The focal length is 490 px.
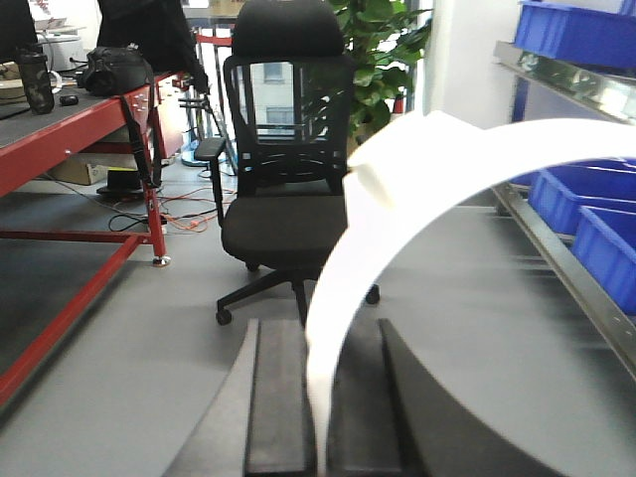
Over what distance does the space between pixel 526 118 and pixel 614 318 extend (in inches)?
54.70

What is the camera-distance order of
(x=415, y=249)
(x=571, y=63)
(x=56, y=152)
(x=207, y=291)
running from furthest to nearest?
(x=415, y=249)
(x=207, y=291)
(x=571, y=63)
(x=56, y=152)

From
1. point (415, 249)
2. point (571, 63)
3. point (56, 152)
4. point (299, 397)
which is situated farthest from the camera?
point (415, 249)

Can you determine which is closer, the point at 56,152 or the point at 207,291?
the point at 56,152

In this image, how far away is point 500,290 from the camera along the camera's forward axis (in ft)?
6.40

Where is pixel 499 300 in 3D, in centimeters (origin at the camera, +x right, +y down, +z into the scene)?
(69.3, 30.4, 189.7)

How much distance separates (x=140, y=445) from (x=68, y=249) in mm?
1272

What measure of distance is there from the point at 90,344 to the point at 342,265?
1840 millimetres

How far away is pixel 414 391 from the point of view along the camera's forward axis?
8.2 cm

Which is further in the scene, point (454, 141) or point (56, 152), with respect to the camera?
point (56, 152)

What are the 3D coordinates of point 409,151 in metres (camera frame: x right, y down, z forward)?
(0.018, -0.014, 0.098)

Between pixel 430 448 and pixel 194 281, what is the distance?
206.2cm

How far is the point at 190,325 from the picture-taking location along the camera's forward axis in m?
1.79

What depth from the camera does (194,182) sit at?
303.6cm

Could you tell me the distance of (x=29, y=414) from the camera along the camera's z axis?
1431mm

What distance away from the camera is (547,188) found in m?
1.75

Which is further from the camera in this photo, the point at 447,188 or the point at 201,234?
the point at 201,234

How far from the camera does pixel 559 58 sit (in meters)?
1.64

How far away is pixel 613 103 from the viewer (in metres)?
1.32

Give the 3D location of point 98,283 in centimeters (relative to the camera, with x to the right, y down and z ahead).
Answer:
(-81.4, 23.2, 184.3)

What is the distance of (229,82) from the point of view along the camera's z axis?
1783 mm

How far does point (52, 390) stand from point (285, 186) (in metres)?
1.04

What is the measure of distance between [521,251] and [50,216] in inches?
92.98
